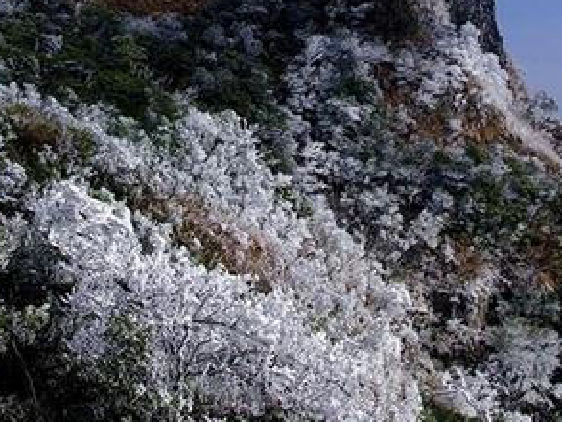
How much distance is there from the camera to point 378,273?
20078 mm

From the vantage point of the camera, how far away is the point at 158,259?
1081 cm

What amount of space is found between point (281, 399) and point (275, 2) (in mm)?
19453

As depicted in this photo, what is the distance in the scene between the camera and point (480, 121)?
26.7m

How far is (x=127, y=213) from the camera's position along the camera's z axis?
12259mm

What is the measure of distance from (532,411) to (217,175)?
24.6ft

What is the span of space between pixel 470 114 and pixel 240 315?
57.0 feet

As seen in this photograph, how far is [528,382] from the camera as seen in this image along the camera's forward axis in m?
19.4

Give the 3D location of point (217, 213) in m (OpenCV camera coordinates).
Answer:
(-0.99, 0.04, 15.78)

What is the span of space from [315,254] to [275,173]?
3698 millimetres

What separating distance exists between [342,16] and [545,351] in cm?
1158

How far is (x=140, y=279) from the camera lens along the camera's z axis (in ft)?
34.2

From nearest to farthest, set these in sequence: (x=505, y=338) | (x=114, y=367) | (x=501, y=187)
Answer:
(x=114, y=367) → (x=505, y=338) → (x=501, y=187)

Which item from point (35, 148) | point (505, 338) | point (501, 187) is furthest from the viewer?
point (501, 187)

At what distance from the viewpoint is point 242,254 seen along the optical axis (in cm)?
1504

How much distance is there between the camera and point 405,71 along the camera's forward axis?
26601mm

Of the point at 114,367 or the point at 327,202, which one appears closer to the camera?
the point at 114,367

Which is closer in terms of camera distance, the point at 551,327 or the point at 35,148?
the point at 35,148

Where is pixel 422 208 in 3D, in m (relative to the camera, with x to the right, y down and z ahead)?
(3.26, -0.07, 22.78)

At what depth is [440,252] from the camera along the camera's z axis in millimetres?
21716

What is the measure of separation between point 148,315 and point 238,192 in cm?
900

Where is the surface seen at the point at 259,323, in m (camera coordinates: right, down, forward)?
(-0.22, 1.19, 10.62)

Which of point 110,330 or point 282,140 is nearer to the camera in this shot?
point 110,330
